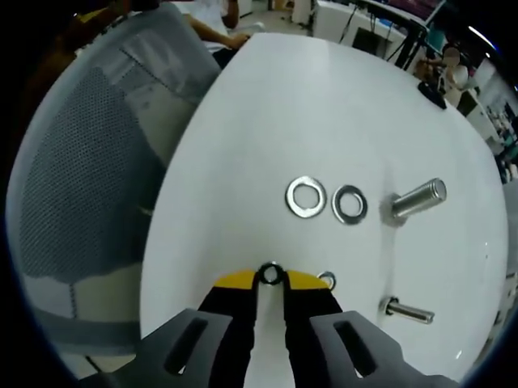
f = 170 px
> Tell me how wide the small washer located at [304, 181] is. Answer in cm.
about 3 centimeters
